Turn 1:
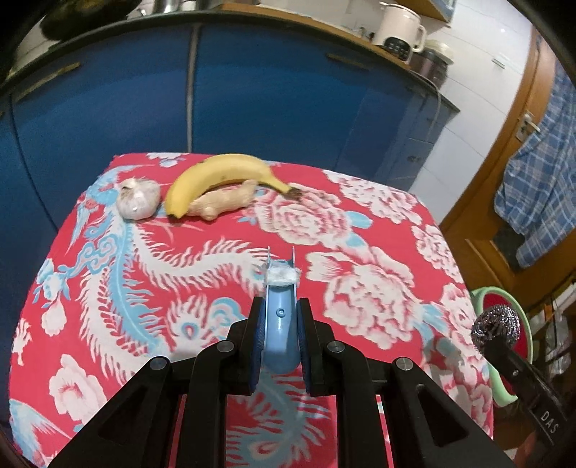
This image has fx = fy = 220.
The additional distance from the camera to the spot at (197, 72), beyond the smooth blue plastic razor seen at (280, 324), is 7.0 in.
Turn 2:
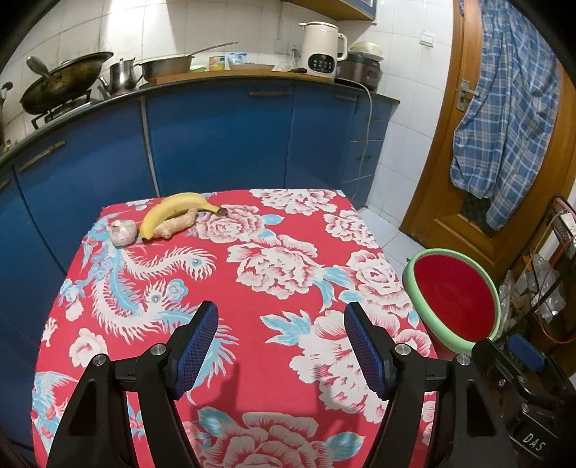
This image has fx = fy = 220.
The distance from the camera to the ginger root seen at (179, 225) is 13.5 in.
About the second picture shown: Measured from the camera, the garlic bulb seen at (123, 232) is 11.7 in away.
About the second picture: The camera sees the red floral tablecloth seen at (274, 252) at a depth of 13.1 in.
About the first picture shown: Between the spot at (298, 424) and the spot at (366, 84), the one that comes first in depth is the spot at (298, 424).
